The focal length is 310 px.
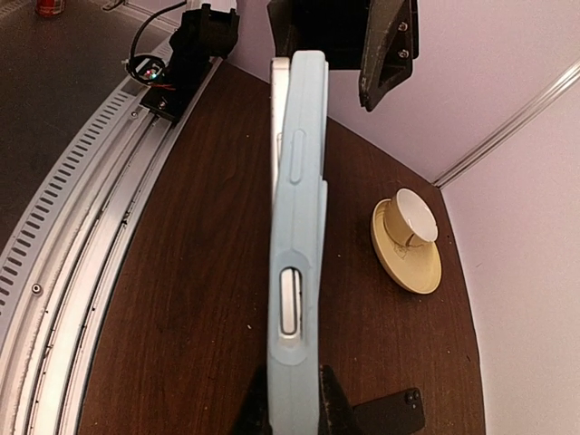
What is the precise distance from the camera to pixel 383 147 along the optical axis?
81.6cm

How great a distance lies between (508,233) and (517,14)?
0.530 metres

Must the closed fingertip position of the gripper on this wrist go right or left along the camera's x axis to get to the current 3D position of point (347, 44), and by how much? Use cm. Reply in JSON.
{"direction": "right", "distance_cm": 3.6}

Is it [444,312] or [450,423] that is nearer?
[450,423]

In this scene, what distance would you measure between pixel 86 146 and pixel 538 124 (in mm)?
990

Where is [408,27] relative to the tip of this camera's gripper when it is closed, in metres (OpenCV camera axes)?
(0.071, -0.174, 0.071)

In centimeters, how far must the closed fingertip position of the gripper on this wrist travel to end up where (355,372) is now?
33.3

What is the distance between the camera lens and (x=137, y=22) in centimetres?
50.1

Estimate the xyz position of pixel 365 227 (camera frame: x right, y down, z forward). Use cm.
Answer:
(12.9, 2.3, 54.5)

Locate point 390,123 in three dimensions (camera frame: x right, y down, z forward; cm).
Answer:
(25.0, -23.8, 75.4)

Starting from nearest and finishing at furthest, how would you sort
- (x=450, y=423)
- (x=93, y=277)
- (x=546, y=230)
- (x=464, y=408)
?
(x=93, y=277) → (x=450, y=423) → (x=464, y=408) → (x=546, y=230)

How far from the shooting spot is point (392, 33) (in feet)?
0.478

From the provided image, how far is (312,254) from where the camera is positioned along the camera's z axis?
0.069 meters

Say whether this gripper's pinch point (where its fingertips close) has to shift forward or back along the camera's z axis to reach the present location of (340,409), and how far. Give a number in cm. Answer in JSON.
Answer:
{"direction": "back", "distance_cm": 2.7}

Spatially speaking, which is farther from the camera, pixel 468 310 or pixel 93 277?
pixel 468 310

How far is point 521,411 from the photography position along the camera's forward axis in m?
0.421

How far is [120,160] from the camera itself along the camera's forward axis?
343mm

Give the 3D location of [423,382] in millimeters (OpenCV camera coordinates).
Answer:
(214, 278, 426)

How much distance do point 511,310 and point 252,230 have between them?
59.8 cm

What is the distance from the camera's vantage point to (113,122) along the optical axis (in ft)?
1.190

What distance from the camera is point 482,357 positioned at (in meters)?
0.558

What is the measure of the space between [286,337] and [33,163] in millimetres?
379

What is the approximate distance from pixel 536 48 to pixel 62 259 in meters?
0.991

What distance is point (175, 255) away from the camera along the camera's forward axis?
0.328 metres

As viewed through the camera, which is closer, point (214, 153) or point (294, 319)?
point (294, 319)

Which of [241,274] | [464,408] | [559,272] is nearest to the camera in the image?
[241,274]

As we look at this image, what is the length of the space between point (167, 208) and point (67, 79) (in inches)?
10.78
